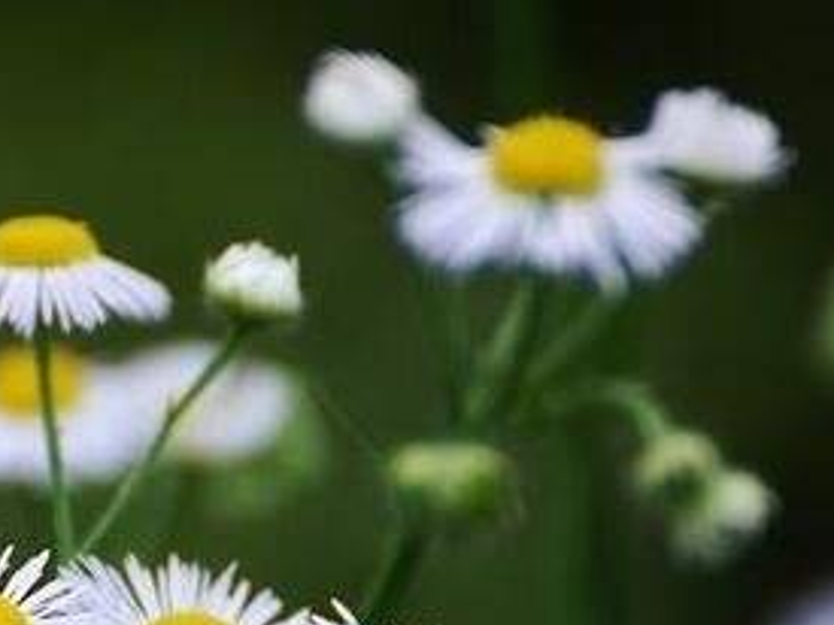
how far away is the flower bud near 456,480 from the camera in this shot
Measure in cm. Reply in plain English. Approximately 23 cm.
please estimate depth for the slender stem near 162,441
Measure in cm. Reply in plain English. About 26 cm from the camera.
